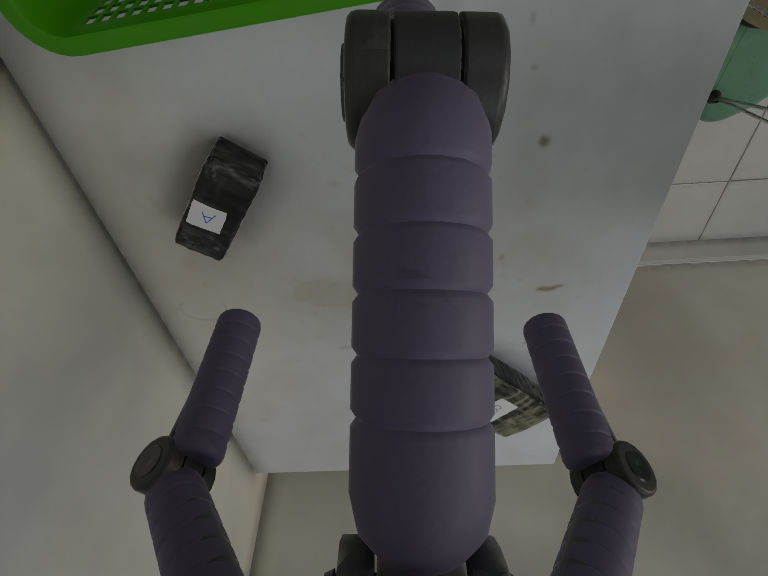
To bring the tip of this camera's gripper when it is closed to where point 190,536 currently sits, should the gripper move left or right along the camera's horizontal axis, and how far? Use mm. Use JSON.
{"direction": "left", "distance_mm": 43}

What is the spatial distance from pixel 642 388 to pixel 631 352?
0.361 ft

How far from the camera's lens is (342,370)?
2.227 feet

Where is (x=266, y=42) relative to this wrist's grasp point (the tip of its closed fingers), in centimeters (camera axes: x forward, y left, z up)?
(23.6, 9.9, 18.9)

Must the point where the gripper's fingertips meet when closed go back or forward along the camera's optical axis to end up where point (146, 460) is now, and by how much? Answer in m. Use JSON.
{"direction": "back", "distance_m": 0.019}

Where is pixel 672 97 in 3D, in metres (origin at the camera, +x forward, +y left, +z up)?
(0.397, -0.254, 0.167)

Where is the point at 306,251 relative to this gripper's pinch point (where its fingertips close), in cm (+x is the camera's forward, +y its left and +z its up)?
(38.8, 9.2, 3.2)

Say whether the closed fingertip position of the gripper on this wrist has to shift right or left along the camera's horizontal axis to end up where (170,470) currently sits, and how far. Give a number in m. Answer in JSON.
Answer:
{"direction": "left", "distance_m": 0.054}

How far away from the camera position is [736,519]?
0.880 m

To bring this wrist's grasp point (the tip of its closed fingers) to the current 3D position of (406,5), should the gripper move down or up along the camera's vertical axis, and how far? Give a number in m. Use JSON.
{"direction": "up", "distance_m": 0.037}

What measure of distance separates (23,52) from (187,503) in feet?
1.452

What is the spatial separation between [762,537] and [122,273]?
1.178m

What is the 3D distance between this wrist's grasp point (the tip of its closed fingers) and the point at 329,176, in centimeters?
34.1

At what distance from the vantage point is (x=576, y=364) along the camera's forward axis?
0.430ft

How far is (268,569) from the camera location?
34.45 inches

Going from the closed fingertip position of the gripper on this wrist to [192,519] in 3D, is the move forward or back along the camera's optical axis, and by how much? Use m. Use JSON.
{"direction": "back", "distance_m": 0.034}

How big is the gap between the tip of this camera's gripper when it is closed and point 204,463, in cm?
7.5

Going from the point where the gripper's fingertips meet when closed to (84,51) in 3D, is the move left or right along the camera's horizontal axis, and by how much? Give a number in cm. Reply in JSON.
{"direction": "left", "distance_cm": 19.4}

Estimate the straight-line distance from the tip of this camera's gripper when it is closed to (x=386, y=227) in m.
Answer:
0.090

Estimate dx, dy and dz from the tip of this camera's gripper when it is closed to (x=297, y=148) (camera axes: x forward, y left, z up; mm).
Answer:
(300, 86, 123)
